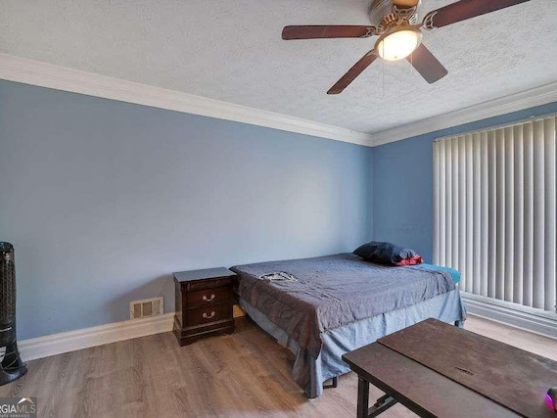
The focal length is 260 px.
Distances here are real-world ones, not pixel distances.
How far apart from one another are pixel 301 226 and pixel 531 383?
8.68ft

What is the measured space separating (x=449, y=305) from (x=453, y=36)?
7.66 ft

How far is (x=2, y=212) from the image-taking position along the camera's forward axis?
210 centimetres

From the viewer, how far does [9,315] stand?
189 centimetres

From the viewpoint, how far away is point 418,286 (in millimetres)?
2260

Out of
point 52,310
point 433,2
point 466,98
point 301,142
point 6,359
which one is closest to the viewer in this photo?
point 433,2

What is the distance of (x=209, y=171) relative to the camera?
9.48 ft

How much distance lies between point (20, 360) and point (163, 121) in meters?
2.23

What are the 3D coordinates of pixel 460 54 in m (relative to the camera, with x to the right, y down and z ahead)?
(1.40, -1.18, 1.93)

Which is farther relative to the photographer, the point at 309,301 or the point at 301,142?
the point at 301,142

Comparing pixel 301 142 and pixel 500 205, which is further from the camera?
pixel 301 142

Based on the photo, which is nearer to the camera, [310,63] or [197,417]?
[197,417]

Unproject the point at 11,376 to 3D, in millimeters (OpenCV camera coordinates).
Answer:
(-1861, 1170, 1873)

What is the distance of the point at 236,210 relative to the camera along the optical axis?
304cm

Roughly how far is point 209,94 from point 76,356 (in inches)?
103

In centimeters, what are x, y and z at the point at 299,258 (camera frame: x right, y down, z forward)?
(28, 67, 345)

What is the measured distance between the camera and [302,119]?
3401 mm

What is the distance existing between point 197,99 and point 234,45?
3.40 ft

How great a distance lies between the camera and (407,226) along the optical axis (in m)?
3.71

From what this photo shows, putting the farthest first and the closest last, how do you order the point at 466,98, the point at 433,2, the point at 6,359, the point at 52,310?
the point at 466,98, the point at 52,310, the point at 6,359, the point at 433,2

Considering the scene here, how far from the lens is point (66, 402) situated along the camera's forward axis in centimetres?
167

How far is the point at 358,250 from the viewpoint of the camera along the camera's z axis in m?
3.35

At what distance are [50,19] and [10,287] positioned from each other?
182 cm
